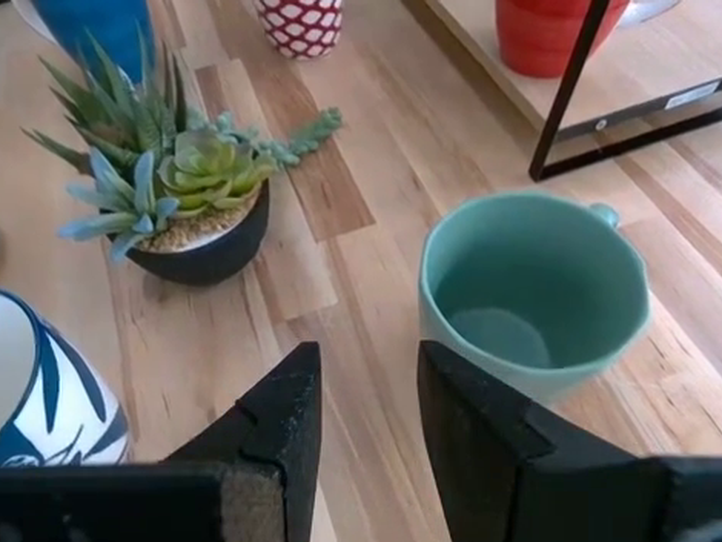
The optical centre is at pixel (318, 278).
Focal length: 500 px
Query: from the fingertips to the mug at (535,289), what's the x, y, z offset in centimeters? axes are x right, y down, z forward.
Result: [9.9, -1.2, 15.2]
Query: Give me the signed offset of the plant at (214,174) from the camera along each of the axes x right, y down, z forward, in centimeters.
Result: [-6.2, -5.7, 27.4]
